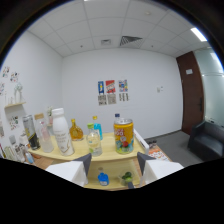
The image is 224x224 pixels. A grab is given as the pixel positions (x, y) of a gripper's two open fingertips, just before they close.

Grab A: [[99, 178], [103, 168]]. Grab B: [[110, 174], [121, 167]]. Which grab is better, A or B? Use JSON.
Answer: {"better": "A", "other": "misses"}

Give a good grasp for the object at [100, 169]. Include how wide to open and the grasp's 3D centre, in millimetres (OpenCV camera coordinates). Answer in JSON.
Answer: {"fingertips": [[94, 173], [109, 175]], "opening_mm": 59, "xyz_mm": [-38, 225, 256]}

